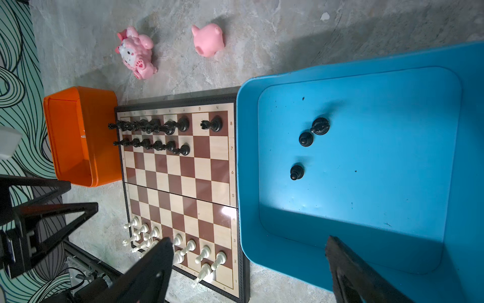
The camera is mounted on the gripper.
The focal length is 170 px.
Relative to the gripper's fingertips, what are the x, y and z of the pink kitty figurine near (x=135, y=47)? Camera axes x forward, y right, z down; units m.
0.166, -0.173, -0.196
